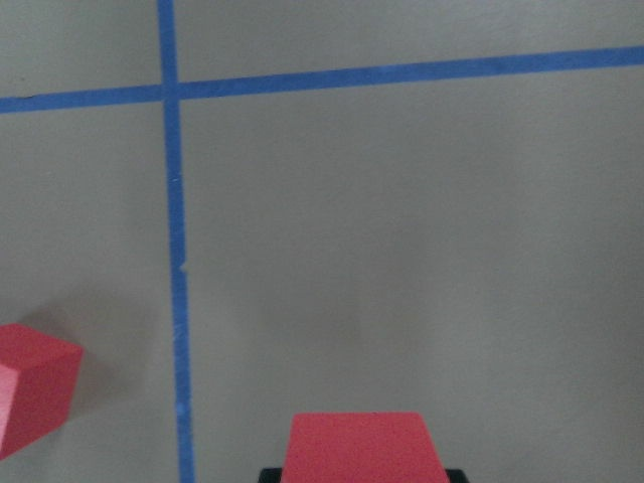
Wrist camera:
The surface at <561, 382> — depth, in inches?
10.4 inches
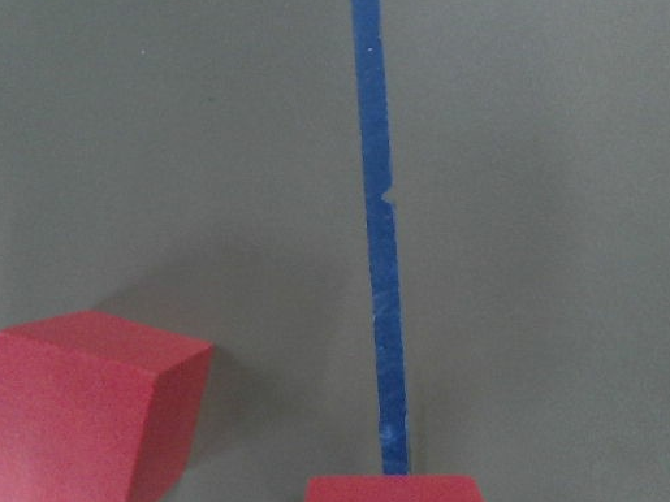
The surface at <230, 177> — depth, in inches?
8.5 inches
